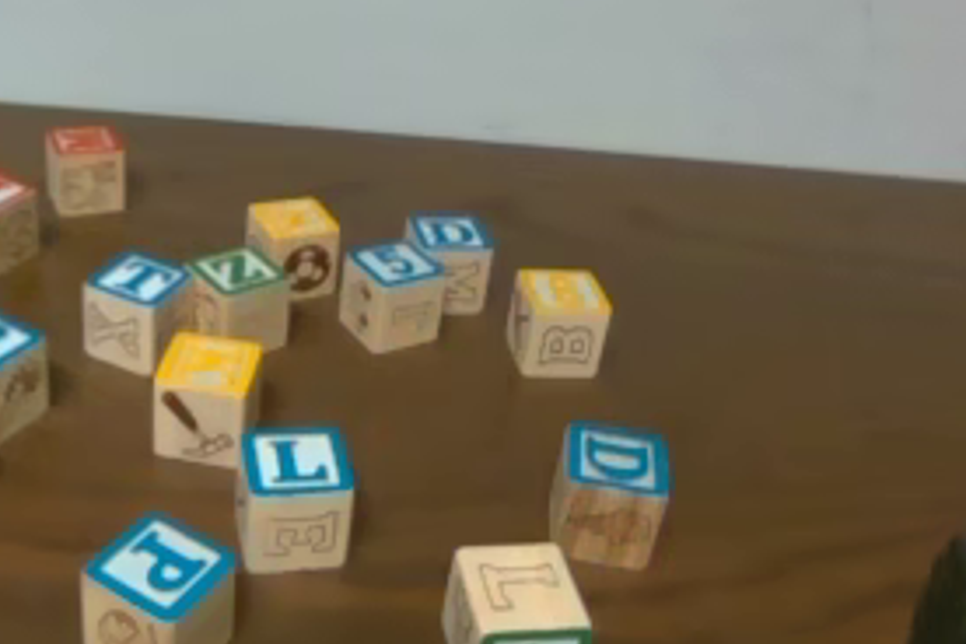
**Question:** Scanning sideways across the image, starting from which edge, left or right, would the blue-edged cube near (x=295, y=477) turn up later?
**Answer:** right

**Question:** Suppose a sheet of paper hides the photo's right half. Would most of the blue-edged cube near (x=295, y=477) be hidden?
**Answer:** no

